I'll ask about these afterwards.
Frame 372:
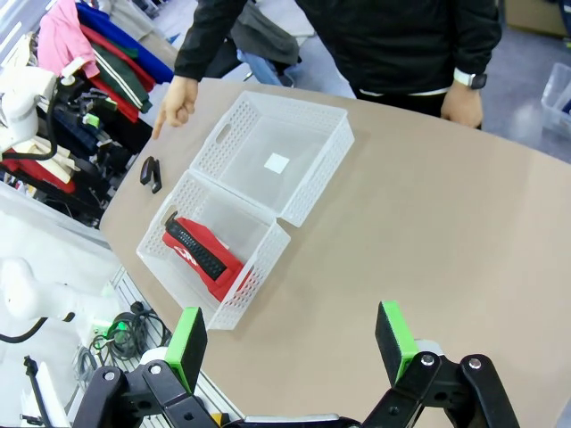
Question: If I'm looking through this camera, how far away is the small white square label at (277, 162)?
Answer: It's 0.642m away.

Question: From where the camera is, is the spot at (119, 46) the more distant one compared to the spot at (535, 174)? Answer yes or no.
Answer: Yes

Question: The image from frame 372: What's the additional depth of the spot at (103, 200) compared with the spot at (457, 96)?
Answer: 2.046m farther.

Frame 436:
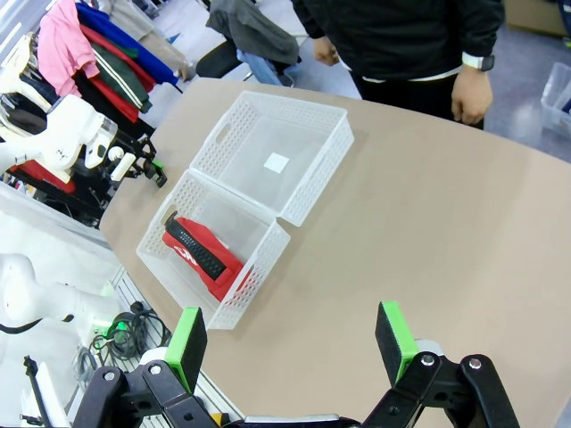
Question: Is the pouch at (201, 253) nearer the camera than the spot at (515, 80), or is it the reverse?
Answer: The pouch at (201, 253), it seems.

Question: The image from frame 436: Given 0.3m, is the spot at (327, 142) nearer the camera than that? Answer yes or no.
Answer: No

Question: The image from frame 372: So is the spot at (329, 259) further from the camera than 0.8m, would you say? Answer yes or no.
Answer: No

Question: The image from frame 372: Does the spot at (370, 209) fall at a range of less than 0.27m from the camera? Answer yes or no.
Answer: No

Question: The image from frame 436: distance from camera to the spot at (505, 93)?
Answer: Its depth is about 1.332m.

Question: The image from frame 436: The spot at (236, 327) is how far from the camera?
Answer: About 0.535m.

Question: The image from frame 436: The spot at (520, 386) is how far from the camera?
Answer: Looks like 0.288m.

